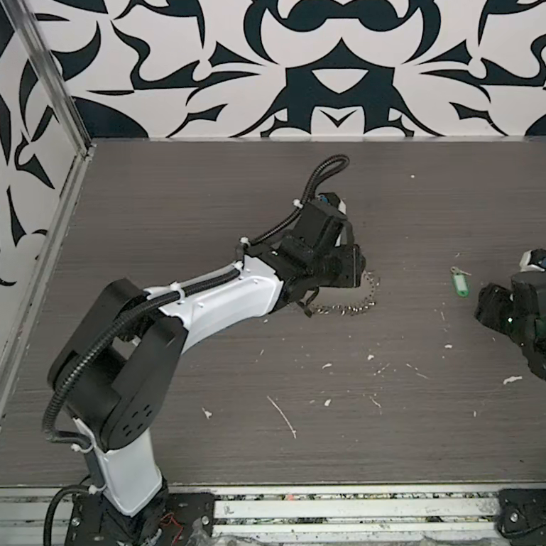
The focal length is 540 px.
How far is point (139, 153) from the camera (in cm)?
126.7
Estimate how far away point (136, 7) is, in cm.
103.3
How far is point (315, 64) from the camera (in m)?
1.144
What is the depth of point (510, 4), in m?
1.040
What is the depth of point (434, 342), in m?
0.930
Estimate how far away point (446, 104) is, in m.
1.229
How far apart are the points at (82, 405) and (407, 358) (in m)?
0.577
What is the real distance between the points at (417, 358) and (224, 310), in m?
0.455
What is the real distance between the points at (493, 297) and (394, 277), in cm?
20.2
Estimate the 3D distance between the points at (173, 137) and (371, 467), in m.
0.844
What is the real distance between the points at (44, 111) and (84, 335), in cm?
80.2
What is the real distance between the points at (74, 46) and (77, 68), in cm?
6.3
